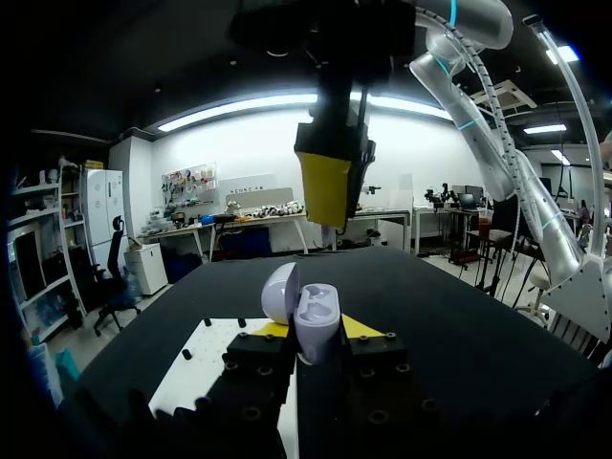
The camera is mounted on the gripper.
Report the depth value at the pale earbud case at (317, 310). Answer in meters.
0.105 m.
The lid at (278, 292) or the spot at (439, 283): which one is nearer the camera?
The lid at (278, 292).
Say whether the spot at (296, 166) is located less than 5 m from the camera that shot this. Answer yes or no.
Yes.
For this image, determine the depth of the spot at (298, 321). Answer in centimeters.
9.5 cm.
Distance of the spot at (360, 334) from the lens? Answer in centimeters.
8.7 cm.
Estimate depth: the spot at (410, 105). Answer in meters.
2.520 m.
